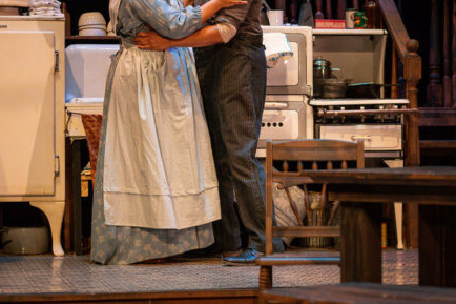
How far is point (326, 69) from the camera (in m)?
11.27
